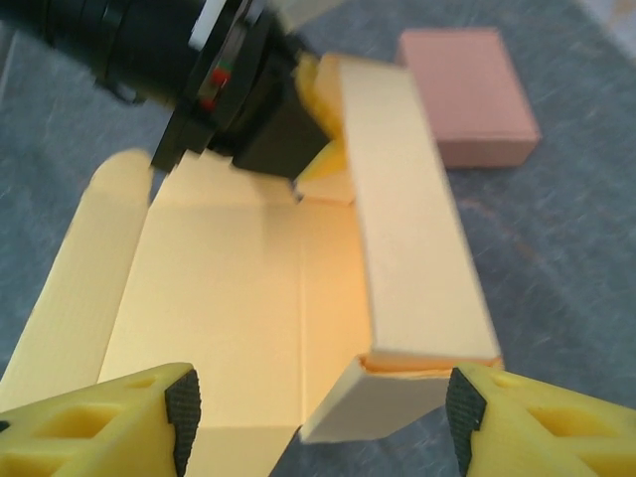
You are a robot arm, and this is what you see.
Operator: Measure how far the spot at pixel x=258, y=422 and the spot at pixel x=178, y=385 are from each other.
[A] 127 millimeters [B] 276 millimeters [C] 59 millimeters
Robot: A
Operator: Measure how far the spot at pixel x=592, y=188 and the spot at pixel x=409, y=459 are from each other.
[A] 552 millimeters [B] 292 millimeters
Robot: B
Operator: Measure how far the spot at pixel x=546, y=299 and the spot at pixel x=384, y=117 are from each other.
[A] 229 millimeters [B] 410 millimeters
Robot: A
Operator: How far away does the spot at pixel x=258, y=422 sit from the point where this was shot?
[A] 359 millimeters [B] 193 millimeters
Robot: B
Operator: How far back from the lens is the spot at pixel x=592, y=188?
[A] 728 millimeters [B] 510 millimeters [C] 357 millimeters
Robot: C
Operator: From the camera's point of view, is the spot at pixel x=546, y=299 or the spot at pixel x=384, y=117 farther away?
[A] the spot at pixel x=384, y=117 [B] the spot at pixel x=546, y=299
Robot: B
Operator: Which is at less depth: the spot at pixel x=409, y=459 or the spot at pixel x=407, y=309?
[A] the spot at pixel x=407, y=309 [B] the spot at pixel x=409, y=459
Robot: A
Operator: Give the depth of the spot at pixel x=178, y=385 relative to the camera.
[A] 82 millimeters [B] 46 millimeters
Robot: A
